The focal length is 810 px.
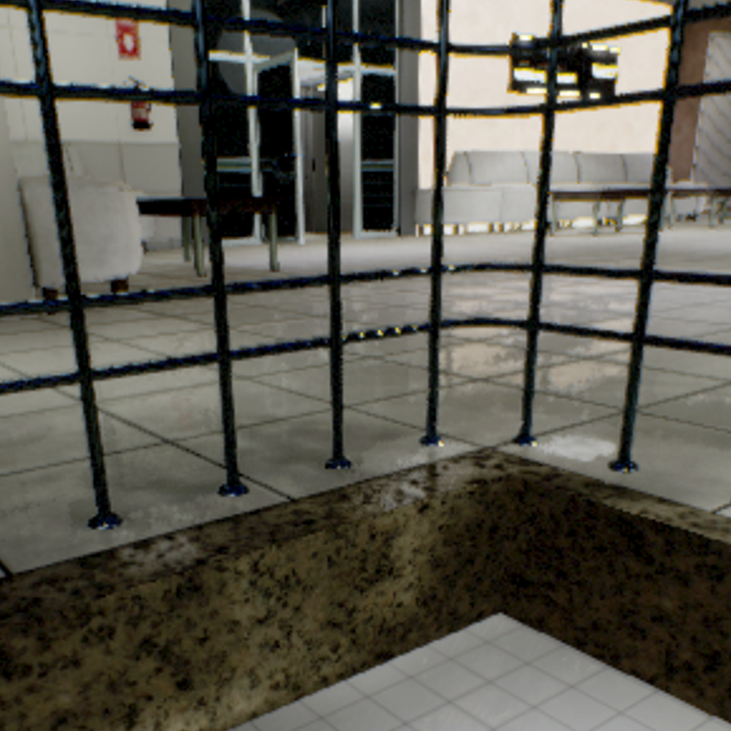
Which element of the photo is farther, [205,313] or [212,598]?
[205,313]

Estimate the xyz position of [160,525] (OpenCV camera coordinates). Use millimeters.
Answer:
(-345, 272, 1307)

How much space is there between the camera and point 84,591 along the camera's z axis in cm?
107

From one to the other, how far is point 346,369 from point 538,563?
1.22 meters

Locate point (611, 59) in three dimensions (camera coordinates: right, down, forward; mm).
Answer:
(3824, -4582, 14283)

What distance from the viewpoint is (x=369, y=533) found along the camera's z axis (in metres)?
1.35

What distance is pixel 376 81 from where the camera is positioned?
11550 mm

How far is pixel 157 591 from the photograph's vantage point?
1.10m

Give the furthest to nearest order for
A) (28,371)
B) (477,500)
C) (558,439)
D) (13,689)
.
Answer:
(28,371)
(558,439)
(477,500)
(13,689)

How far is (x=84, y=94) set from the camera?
123cm

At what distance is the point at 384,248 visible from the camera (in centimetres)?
929

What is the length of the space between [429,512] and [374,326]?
2.13 metres

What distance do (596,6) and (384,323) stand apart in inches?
472

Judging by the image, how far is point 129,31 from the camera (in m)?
9.36

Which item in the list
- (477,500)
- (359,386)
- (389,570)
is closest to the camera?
(389,570)

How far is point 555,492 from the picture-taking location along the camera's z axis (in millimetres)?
1474

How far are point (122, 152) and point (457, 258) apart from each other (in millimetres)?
4194

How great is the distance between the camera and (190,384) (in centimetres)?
242

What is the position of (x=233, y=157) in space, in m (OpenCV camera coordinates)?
(-1.61, -2.34, 10.33)

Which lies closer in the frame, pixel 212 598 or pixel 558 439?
pixel 212 598

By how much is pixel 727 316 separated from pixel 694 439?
2.07 metres

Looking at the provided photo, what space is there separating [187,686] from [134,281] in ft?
16.5

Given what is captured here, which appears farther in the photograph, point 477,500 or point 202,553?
point 477,500
